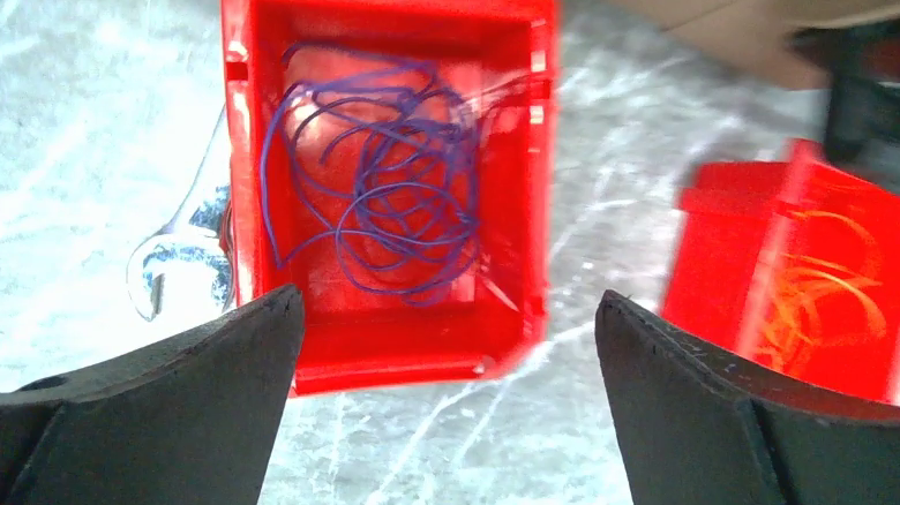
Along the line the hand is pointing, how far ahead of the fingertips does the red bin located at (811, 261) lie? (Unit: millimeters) approximately 105 mm
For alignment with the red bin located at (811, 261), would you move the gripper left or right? right
